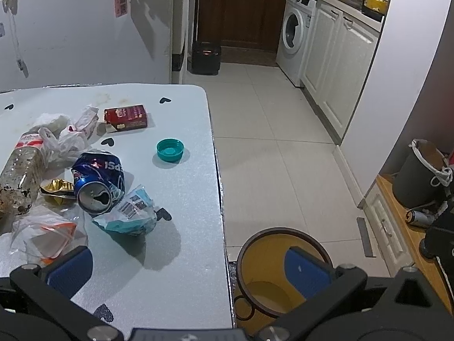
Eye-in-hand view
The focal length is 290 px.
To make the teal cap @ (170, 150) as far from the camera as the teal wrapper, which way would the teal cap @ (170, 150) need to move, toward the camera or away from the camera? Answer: toward the camera
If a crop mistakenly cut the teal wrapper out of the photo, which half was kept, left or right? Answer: right
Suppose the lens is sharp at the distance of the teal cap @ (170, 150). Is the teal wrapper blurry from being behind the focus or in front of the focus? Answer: in front of the focus
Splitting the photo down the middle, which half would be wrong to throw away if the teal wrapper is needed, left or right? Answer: left
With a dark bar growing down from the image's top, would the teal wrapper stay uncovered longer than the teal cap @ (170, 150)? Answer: yes
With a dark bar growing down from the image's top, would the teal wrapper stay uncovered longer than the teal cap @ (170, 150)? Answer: yes
